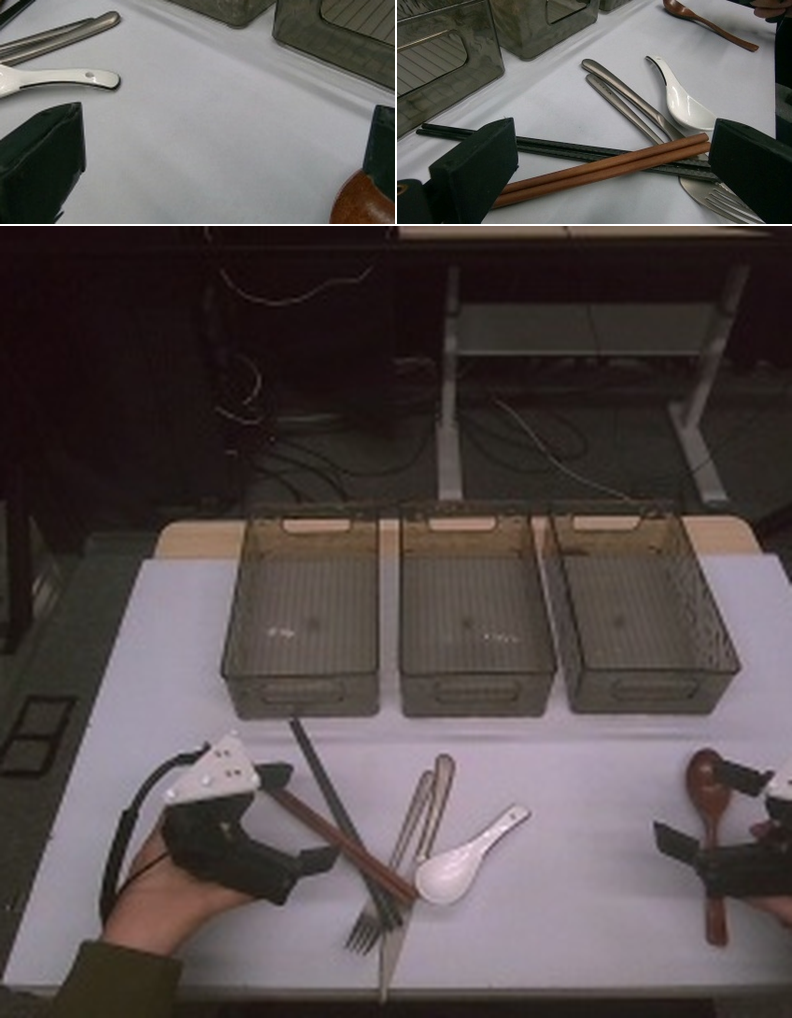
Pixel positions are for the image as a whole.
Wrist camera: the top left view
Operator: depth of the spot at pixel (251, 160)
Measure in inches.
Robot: 6.7 inches.
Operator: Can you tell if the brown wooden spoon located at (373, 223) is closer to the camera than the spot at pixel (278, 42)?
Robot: Yes.
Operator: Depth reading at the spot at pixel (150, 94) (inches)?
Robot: 8.3 inches.
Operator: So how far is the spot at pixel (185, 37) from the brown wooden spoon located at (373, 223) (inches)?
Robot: 7.2 inches.
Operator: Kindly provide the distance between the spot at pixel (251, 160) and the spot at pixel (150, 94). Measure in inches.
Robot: 3.3 inches.
